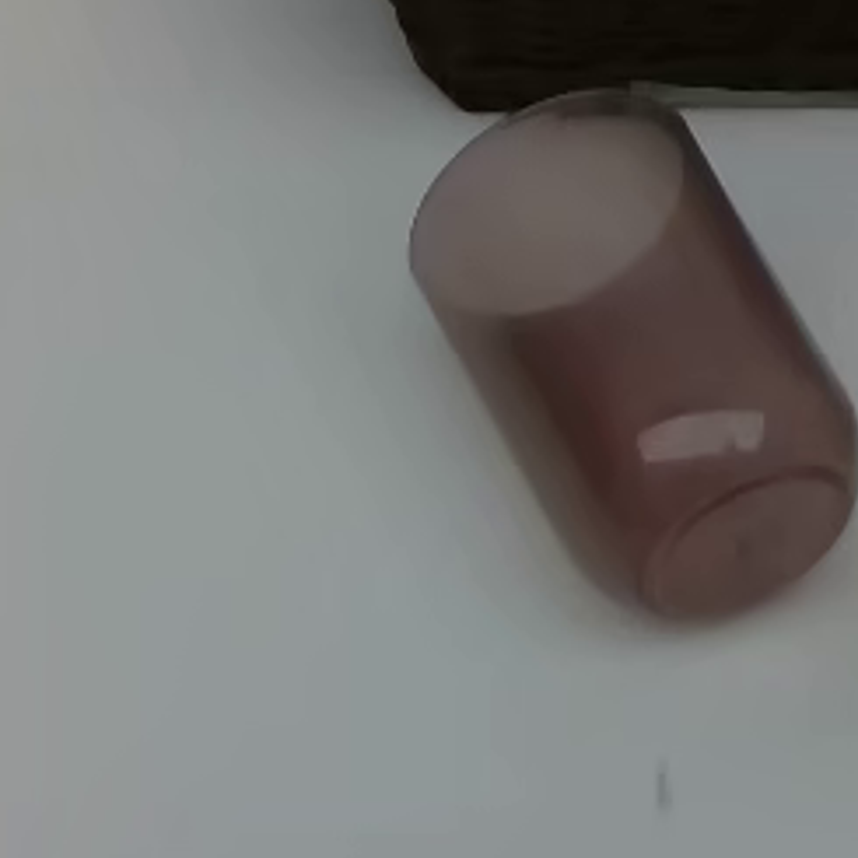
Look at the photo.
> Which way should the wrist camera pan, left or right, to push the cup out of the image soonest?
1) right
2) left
2
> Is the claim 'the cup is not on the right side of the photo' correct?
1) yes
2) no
2
